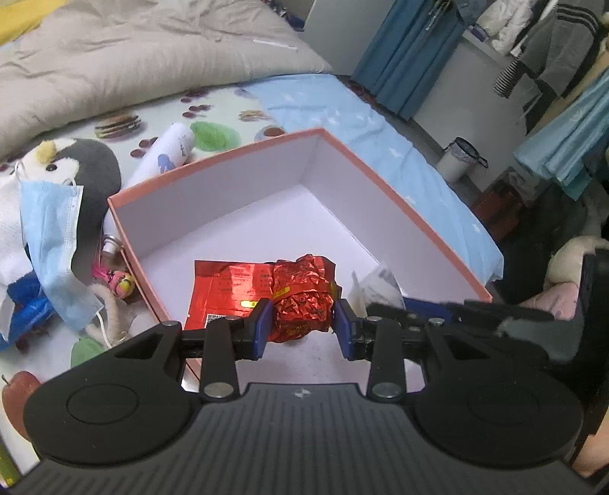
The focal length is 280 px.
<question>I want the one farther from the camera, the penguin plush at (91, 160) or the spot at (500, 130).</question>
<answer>The spot at (500, 130)</answer>
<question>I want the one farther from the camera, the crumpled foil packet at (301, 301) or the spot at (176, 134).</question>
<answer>The spot at (176, 134)</answer>
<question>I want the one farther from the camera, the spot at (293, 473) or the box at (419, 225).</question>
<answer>The box at (419, 225)</answer>
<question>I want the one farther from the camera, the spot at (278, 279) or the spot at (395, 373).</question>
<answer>The spot at (278, 279)</answer>
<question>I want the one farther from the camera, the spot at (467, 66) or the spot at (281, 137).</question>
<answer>The spot at (467, 66)</answer>
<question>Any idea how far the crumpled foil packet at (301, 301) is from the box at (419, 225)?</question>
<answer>About 252 mm</answer>
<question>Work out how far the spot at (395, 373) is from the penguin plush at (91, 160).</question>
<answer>About 357 mm</answer>
